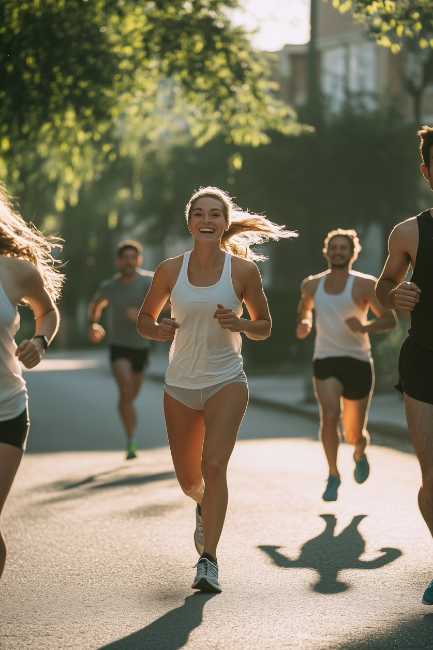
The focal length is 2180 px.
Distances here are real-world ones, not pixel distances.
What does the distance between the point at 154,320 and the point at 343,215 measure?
136ft

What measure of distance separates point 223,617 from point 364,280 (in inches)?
286

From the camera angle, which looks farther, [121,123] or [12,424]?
[121,123]

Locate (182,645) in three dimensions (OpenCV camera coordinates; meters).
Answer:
(-0.14, 1.32, 9.02)

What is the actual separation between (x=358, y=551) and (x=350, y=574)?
1.23 meters

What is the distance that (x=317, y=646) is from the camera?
888 cm

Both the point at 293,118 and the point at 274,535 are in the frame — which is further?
the point at 293,118

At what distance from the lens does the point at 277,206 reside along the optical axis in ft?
171

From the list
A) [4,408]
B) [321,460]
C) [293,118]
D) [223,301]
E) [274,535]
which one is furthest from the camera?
[293,118]

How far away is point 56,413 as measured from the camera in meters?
33.7

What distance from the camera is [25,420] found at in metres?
9.15

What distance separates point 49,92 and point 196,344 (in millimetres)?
21643

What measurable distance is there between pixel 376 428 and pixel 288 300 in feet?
71.6

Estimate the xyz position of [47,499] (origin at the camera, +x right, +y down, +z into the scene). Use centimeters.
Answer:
(-134, 138, 1729)

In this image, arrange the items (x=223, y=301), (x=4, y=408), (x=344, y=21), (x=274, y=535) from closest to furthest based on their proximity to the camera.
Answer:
(x=4, y=408) < (x=223, y=301) < (x=274, y=535) < (x=344, y=21)

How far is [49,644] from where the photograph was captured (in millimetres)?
9120

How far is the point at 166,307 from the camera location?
15983mm

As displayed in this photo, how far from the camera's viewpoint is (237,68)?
3348cm

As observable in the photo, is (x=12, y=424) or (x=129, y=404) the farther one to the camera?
(x=129, y=404)

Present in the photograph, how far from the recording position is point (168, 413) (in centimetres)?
1159

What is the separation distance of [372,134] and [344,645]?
44981mm

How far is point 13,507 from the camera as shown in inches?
647

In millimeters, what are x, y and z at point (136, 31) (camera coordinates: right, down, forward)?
(-1237, -4523, 33630)
